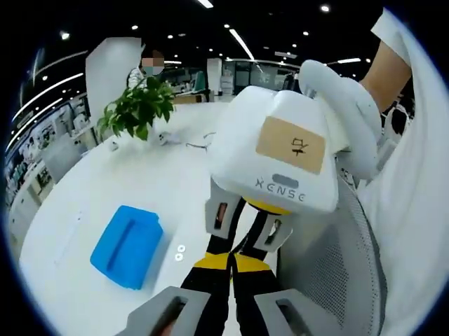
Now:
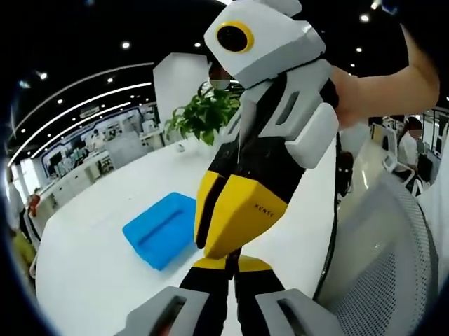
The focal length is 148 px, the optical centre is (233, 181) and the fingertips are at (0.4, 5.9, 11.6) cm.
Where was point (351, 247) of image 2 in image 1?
[300, 228]
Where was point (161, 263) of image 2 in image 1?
[137, 282]
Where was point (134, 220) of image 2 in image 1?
[96, 246]
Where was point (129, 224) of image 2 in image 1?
[93, 252]
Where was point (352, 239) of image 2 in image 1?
[299, 221]
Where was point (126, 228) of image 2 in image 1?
[93, 258]
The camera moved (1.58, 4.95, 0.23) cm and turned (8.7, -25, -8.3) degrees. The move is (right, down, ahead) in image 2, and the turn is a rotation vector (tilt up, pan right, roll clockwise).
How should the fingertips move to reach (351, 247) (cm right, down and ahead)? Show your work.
Same point in image 1: (300, 228)
Lens distortion: too large to triangulate
Depth by eye ~ 17.9 cm
Right of the camera ~ 20.9 cm
Down from the camera ~ 11.6 cm
From the fingertips = (right, down, depth) - fingertips = (20.9, 11.6, 17.9) - (0.4, 5.9, 11.6) = (20.5, 5.7, 6.3) cm
Between the fingers? no
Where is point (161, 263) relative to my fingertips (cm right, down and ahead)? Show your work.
Same point in image 1: (137, 282)
Lens distortion: too large to triangulate
Depth by eye ~ 21.5 cm
Right of the camera ~ -12.9 cm
Down from the camera ~ 14.8 cm
From the fingertips = (right, down, depth) - fingertips = (-12.9, 14.8, 21.5) - (0.4, 5.9, 11.6) = (-13.3, 8.9, 9.9) cm
Between the fingers? no
